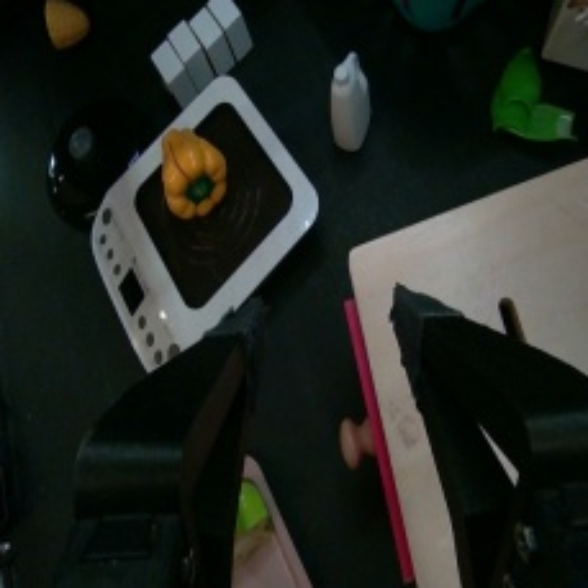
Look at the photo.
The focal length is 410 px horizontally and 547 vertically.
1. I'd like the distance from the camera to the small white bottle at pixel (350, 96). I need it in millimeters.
Approximately 325mm
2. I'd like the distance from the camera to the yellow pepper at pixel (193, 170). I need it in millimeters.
Approximately 312mm
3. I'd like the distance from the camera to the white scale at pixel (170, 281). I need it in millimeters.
Approximately 340mm
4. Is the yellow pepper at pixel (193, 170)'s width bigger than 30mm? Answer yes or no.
Yes
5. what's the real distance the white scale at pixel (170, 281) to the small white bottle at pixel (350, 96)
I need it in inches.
Approximately 7.4in
